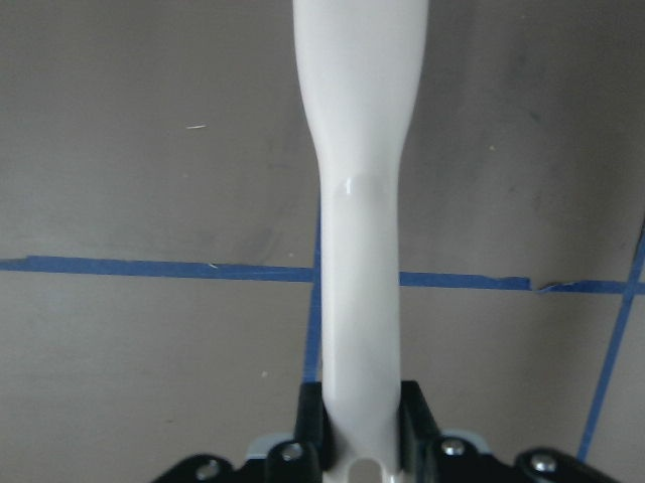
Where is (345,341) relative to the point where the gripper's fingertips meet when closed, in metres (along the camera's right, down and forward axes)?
(-0.007, -0.032, -0.037)

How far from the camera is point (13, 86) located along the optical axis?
24.5 centimetres

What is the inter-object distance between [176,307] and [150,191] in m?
0.07

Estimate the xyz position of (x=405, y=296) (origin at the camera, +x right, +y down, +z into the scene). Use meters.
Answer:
(0.056, 0.036, 0.319)

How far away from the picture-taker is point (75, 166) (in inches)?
10.30

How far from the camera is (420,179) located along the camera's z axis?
29.7 centimetres

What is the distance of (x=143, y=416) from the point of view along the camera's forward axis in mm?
312

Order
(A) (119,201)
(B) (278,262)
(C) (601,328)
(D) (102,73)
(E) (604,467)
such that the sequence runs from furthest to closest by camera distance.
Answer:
(E) (604,467) > (C) (601,328) > (B) (278,262) > (A) (119,201) > (D) (102,73)

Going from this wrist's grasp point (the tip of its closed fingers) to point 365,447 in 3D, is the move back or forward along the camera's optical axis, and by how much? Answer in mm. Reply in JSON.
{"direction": "back", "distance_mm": 33}

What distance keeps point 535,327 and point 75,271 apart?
0.32m

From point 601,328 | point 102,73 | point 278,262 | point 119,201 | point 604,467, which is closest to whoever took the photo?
point 102,73

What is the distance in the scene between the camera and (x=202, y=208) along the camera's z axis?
0.919 ft

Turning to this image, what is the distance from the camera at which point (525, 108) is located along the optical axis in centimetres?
29.6

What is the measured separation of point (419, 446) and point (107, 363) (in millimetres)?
241

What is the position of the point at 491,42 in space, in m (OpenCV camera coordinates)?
(0.100, -0.121, 0.280)

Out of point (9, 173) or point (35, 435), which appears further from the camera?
point (35, 435)

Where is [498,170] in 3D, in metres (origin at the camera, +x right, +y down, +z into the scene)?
(0.114, -0.047, 0.305)

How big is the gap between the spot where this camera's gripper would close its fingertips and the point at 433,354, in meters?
0.19

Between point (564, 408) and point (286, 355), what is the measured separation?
23.1 centimetres

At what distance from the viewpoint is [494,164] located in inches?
11.93

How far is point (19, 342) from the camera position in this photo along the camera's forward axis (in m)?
0.28

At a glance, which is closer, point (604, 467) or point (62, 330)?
point (62, 330)

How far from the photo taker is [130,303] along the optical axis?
0.948ft

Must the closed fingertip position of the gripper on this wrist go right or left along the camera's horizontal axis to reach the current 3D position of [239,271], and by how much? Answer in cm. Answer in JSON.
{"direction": "left", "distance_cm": 6.5}

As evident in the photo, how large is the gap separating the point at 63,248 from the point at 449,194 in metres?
0.24

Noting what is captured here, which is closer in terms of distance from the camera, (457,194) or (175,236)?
(175,236)

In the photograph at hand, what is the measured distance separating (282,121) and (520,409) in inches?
11.16
